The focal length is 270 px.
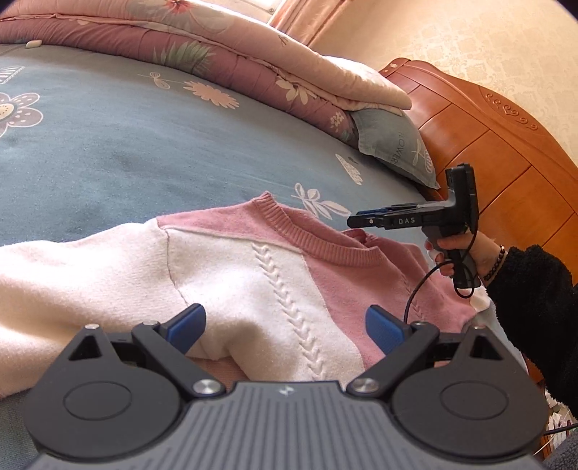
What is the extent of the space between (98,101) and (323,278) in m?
0.431

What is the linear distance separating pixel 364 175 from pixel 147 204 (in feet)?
2.013

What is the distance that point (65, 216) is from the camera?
0.566ft

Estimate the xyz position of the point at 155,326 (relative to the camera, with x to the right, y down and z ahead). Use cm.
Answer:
(-5.3, 3.3, 9.6)

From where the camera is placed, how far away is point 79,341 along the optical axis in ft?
0.221

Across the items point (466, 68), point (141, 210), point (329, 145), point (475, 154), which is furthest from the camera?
point (466, 68)

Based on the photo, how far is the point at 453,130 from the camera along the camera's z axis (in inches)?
37.84

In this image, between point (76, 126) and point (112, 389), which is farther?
point (76, 126)

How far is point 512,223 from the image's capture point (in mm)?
700

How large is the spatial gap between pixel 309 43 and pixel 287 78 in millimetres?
1632

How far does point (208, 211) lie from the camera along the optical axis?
10.72 inches

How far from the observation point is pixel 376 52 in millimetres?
1614

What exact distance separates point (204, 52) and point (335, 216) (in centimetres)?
59.0

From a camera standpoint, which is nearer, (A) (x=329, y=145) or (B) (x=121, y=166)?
(B) (x=121, y=166)

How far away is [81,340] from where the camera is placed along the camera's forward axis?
68 mm

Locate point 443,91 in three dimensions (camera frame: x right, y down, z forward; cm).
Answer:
(81.7, -79.2, 105.1)

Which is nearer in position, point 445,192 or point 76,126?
point 76,126

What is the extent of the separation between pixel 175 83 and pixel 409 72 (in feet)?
4.604

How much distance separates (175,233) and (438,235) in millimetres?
332

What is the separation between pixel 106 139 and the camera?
0.262 meters

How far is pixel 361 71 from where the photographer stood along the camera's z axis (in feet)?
2.786

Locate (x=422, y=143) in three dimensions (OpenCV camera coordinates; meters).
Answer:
(0.544, -0.403, 0.925)

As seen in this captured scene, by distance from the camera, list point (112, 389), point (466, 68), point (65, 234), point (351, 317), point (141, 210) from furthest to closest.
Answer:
point (466, 68)
point (351, 317)
point (141, 210)
point (65, 234)
point (112, 389)
